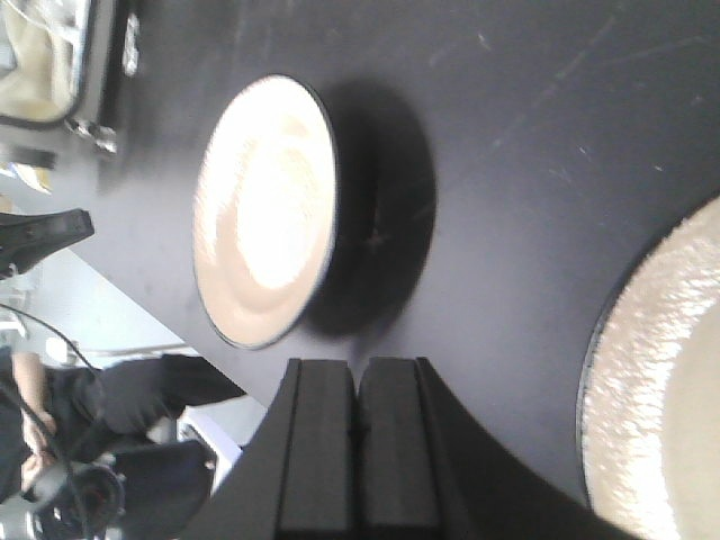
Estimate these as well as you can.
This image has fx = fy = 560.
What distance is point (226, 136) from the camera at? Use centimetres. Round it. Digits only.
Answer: 51
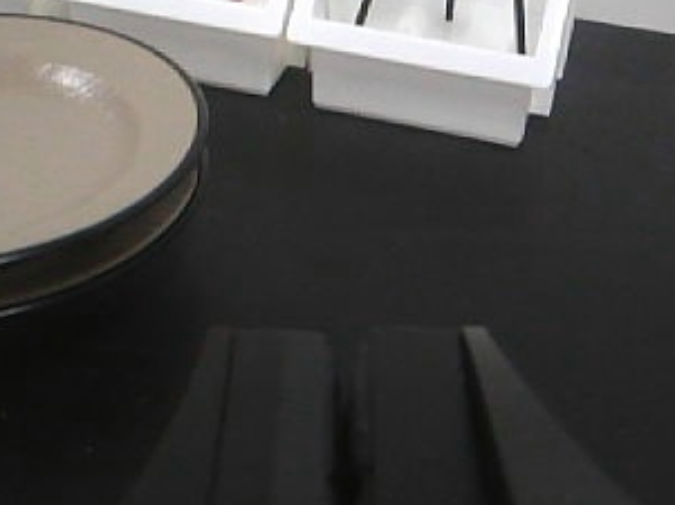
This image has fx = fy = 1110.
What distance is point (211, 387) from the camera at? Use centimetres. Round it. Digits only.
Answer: 11
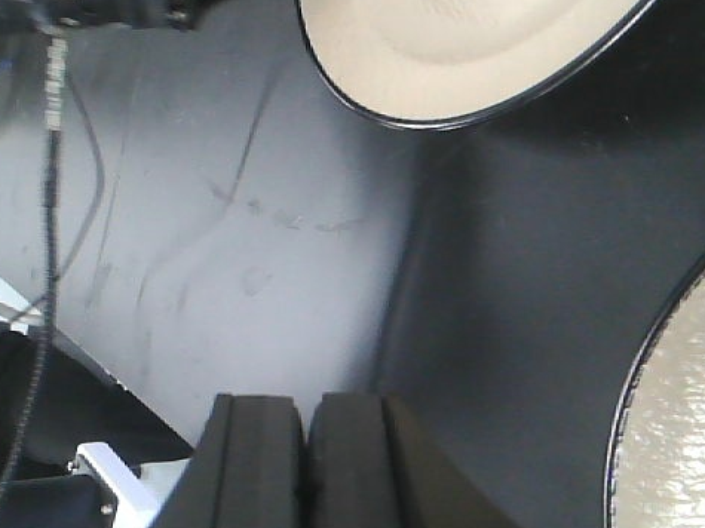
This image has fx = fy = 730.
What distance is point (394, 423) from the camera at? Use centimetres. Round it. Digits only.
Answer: 10
